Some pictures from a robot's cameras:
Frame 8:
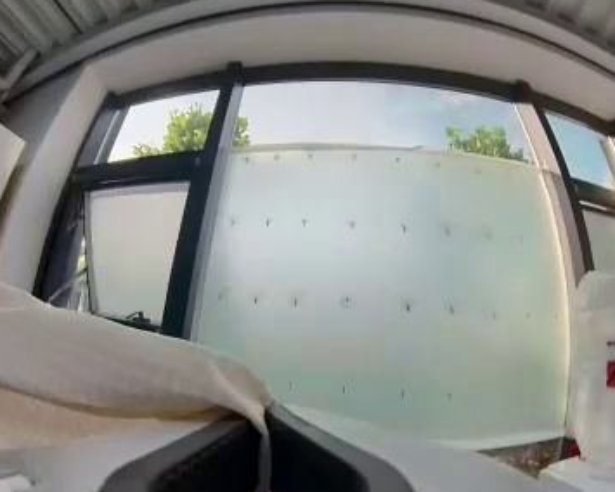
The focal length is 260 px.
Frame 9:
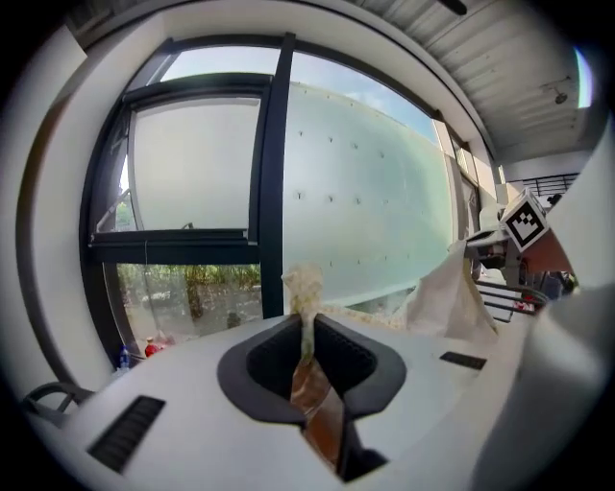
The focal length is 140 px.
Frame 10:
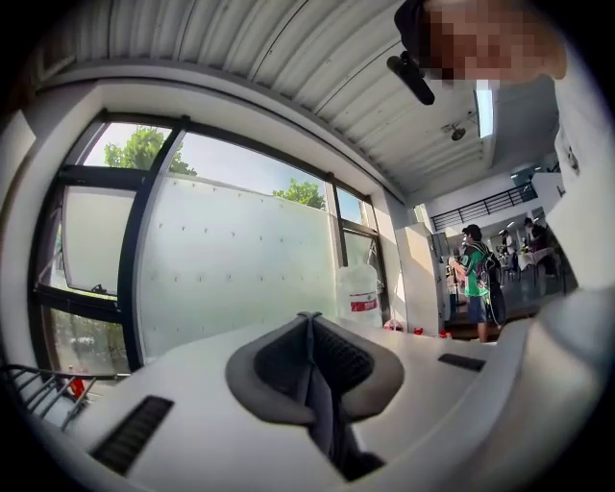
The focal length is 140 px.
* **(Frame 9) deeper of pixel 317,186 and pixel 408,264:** pixel 408,264
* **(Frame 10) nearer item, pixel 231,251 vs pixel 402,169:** pixel 231,251
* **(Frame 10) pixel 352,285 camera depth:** 78.4 cm
